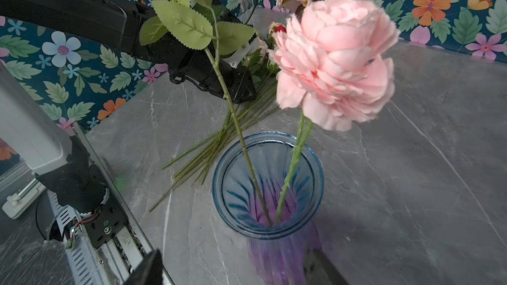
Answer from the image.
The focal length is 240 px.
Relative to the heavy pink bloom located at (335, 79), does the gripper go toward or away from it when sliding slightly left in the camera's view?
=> away from
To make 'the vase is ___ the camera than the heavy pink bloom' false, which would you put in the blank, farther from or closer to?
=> closer to
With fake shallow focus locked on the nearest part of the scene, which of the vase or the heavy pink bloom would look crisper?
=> the heavy pink bloom
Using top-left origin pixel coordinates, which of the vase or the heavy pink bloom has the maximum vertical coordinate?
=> the vase
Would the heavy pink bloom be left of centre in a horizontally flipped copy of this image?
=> yes
